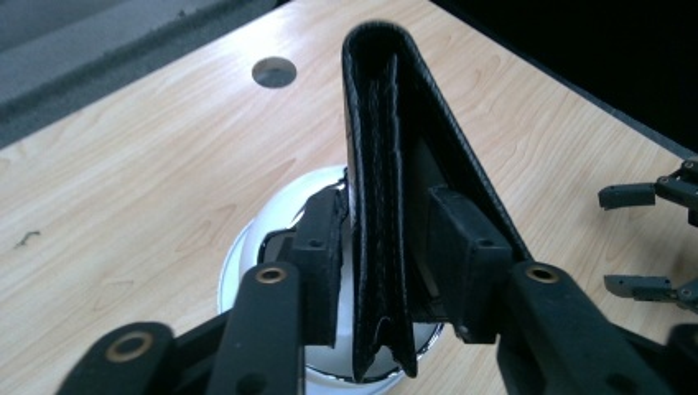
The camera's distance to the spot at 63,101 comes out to one hundred ten centimetres.
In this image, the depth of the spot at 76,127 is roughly thirty-four centimetres.
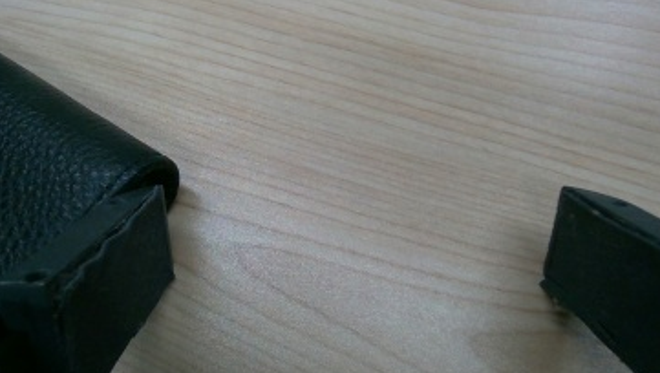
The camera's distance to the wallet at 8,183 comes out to eight centimetres.
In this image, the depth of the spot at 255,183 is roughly eleven centimetres.
